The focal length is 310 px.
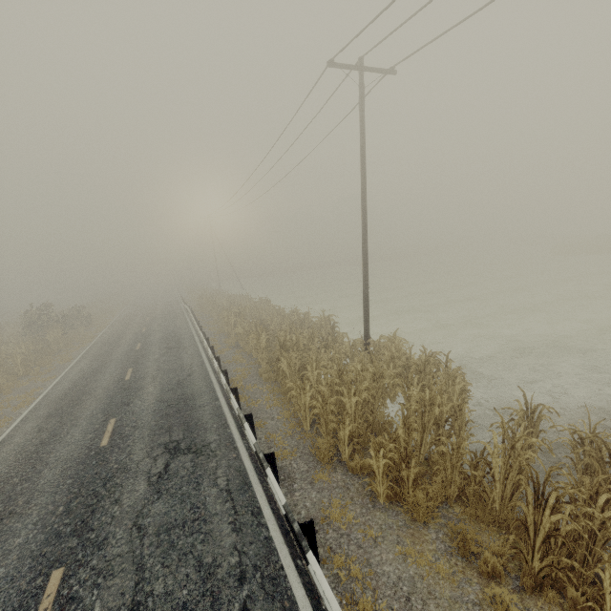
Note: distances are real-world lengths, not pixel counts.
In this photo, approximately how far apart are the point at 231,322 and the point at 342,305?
1312 cm

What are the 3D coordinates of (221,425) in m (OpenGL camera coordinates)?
(-2.63, -3.77, -9.61)

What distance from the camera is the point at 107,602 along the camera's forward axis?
15.6ft

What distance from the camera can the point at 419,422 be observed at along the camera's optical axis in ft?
22.9

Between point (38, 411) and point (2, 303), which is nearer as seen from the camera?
point (38, 411)

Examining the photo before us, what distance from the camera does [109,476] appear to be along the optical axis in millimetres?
7688

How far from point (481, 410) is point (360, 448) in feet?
14.2

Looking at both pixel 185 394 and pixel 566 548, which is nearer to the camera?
pixel 566 548

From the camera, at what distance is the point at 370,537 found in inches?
219

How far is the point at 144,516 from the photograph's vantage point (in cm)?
635

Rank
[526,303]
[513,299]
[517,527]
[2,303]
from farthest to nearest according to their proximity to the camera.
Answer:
[2,303] → [513,299] → [526,303] → [517,527]

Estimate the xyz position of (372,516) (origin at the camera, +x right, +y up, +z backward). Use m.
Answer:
(1.32, -4.13, -5.97)

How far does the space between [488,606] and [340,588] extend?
6.90ft

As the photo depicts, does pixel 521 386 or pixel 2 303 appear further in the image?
pixel 2 303

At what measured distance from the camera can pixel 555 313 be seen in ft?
62.8

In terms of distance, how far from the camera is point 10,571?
5.49 metres

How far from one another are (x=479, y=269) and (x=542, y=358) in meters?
32.9

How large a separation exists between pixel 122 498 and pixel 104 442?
310cm

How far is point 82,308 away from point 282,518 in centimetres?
3497

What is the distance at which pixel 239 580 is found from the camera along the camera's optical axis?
16.1 ft

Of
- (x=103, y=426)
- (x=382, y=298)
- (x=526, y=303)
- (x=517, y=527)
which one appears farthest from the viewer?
(x=382, y=298)
